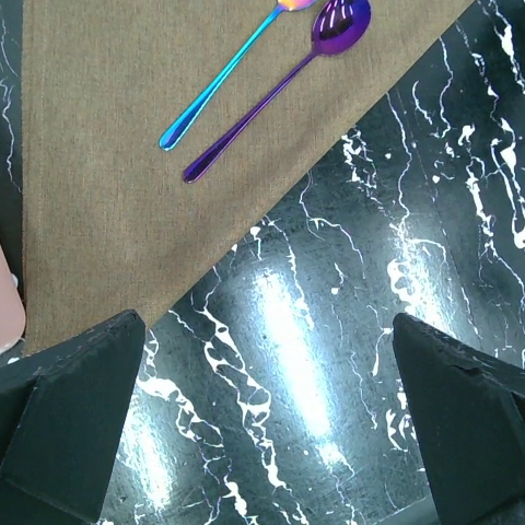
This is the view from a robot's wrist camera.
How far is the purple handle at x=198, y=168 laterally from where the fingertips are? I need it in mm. 60mm to the left.
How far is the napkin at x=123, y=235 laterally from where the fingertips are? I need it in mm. 114mm to the left.
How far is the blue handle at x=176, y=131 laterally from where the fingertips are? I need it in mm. 77mm to the left.
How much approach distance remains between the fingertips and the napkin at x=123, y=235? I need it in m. 0.142m.
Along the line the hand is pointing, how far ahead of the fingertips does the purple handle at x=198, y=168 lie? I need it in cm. 19.0cm.
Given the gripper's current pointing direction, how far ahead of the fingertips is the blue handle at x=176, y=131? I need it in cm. 21.1cm.
